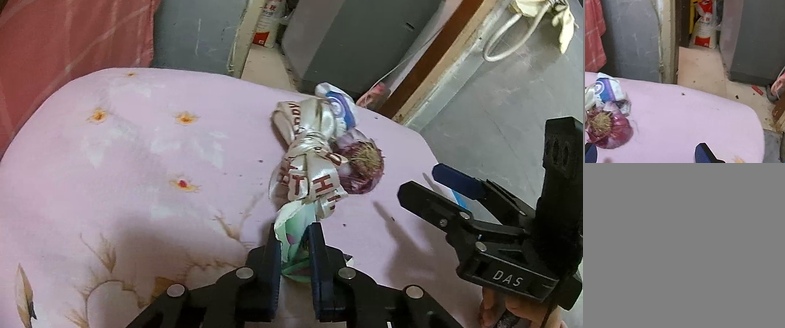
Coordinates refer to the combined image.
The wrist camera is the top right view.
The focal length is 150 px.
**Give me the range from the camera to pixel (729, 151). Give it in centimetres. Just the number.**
13.6

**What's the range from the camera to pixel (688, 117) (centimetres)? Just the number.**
16.8

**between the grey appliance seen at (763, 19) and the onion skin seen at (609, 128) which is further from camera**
grey appliance

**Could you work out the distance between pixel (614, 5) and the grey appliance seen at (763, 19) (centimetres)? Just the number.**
79.7

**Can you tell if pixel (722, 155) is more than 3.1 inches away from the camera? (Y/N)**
Y

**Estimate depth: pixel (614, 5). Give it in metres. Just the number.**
0.508

